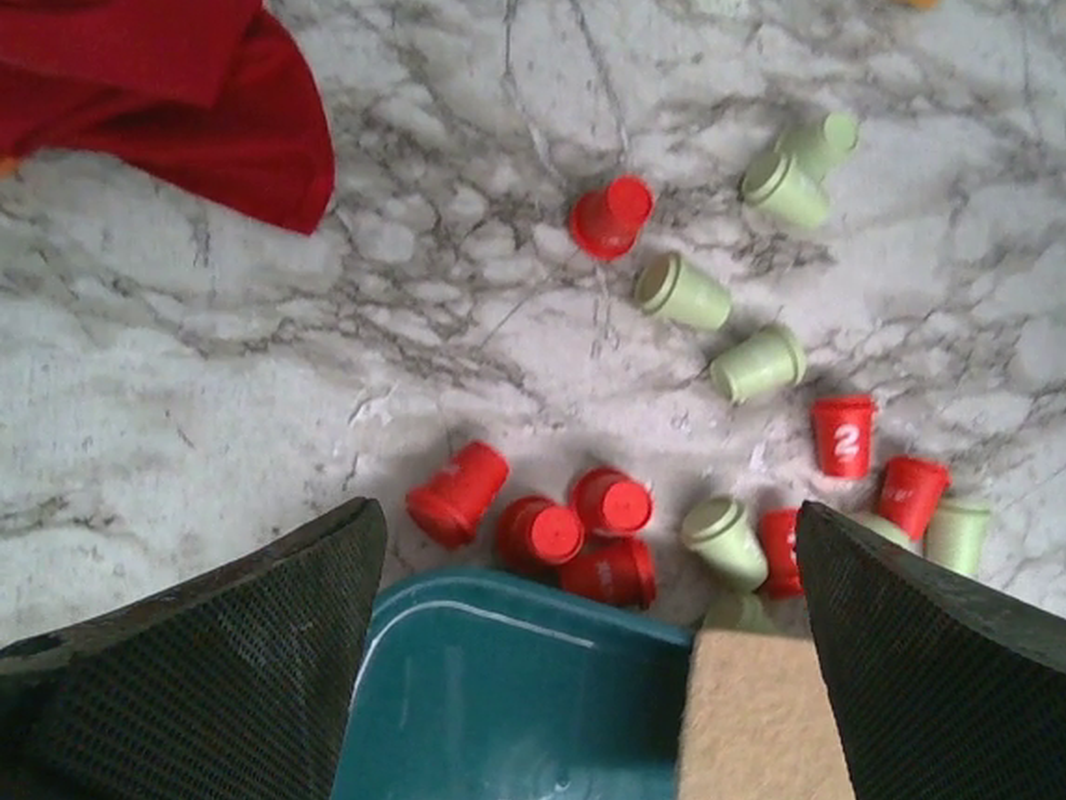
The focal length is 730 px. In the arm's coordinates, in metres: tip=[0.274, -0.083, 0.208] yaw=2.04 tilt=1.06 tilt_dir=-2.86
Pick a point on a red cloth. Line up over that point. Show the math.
Red cloth: at (172, 75)
Spot straight below the gripper: (453, 529)
Offset right in the image ≈ -0.118 m
Offset up in the image ≈ 0.173 m
Image right, in the arm's axes = (cos(yaw), sin(yaw)) = (cos(2.04), sin(2.04)) = (-0.452, 0.892)
Image up, in the arm's axes = (-sin(yaw), cos(yaw)) = (-0.892, -0.452)
Move = offset right × image right + offset up × image up = -0.118 × (-0.452, 0.892) + 0.173 × (-0.892, -0.452) = (-0.101, -0.183) m
Target = tip + move = (0.274, -0.083) + (-0.101, -0.183) = (0.173, -0.266) m
Distance to move = √((-0.101)² + (-0.183)²) = 0.209 m
Already lined up (within 0.02 m)? 0.209 ≥ 0.02, so no
